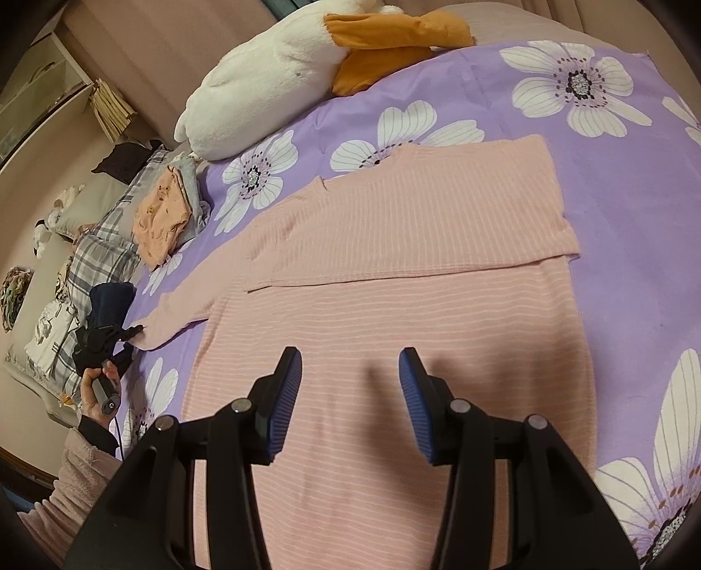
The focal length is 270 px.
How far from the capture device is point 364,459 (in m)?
0.143

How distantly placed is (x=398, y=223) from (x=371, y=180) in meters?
0.090

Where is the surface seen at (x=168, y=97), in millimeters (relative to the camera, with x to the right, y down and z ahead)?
(-1028, -1059, 971)

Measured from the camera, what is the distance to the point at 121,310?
586 mm

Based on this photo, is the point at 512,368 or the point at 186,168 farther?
the point at 186,168

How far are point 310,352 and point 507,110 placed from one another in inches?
14.61

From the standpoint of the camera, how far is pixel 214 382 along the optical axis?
24.6cm

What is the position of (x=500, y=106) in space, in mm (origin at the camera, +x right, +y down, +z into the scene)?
(201, -240, 260)

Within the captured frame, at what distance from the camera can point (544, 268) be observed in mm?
143

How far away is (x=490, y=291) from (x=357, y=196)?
190 millimetres

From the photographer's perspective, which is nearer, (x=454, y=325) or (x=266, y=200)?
(x=454, y=325)

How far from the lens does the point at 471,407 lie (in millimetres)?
74

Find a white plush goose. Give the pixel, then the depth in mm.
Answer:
(272,74), 329 mm

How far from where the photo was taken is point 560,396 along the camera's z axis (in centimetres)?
10.4

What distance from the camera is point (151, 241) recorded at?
56.8 centimetres

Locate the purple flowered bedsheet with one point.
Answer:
(636, 197)

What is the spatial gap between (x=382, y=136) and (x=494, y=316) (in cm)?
30.9

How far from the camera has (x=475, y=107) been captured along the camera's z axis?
0.279m

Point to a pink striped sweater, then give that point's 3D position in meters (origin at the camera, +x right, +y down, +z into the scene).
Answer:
(395, 307), at (0.032, 0.016, 0.192)

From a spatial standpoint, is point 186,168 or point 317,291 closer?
point 317,291
